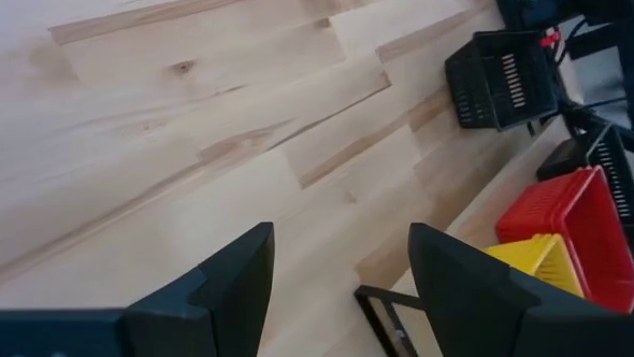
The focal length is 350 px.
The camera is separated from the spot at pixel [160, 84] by 0.25 m.
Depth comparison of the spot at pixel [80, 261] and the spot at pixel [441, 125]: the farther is the spot at pixel [441, 125].
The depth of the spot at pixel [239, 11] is 0.29 m.
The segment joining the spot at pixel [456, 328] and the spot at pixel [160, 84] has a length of 0.24 m.
